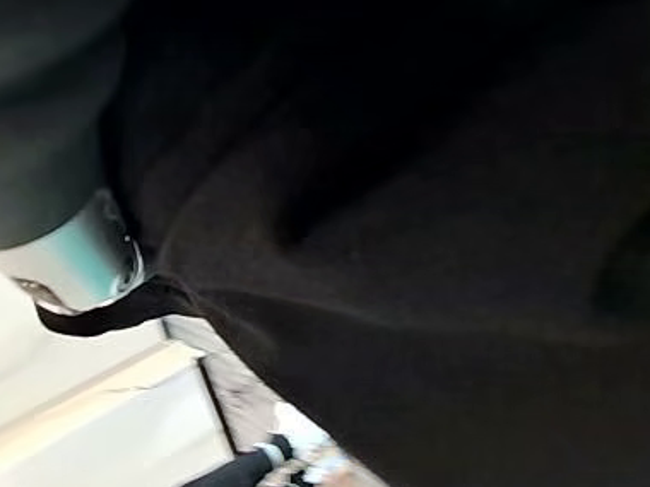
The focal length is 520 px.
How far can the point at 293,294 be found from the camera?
0.08 m

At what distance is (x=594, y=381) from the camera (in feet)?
0.25

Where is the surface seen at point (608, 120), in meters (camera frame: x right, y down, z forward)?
(0.041, -0.018, 0.083)

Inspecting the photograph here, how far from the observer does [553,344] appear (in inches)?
3.07

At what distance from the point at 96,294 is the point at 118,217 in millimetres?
24

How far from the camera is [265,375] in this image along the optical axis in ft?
0.30

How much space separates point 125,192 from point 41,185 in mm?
15

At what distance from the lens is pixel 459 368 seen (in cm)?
8.1

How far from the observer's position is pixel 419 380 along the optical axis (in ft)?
0.27

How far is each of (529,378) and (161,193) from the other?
60 millimetres

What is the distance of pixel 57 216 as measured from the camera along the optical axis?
0.08 metres

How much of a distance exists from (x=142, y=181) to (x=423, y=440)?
60mm

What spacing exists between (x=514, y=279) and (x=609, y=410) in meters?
0.02

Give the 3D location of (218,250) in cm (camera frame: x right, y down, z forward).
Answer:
(-1.6, 0.1, 7.7)

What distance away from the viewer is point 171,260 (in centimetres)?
8.3

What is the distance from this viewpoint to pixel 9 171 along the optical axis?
63mm

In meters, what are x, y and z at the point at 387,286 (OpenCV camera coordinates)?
(0.009, 0.007, 0.084)
